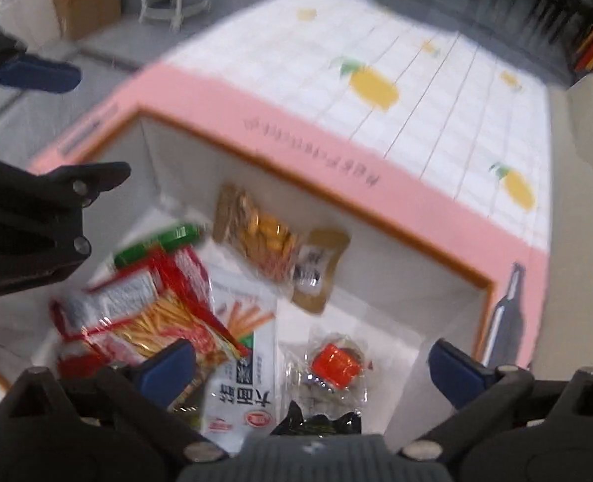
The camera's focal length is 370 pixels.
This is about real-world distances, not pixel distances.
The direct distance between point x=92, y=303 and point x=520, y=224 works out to 45.7 centimeters.
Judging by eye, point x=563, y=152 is 52.2 centimeters from the camera.
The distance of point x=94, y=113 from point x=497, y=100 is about 62.5 centimeters.
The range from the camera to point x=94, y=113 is 40.7 centimeters.
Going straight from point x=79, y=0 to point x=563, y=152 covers 162.6 centimeters.
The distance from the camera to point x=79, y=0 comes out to 104.3 centimeters.
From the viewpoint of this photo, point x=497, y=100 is 54.6 centimeters away.
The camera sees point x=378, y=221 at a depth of 23.1 centimeters.
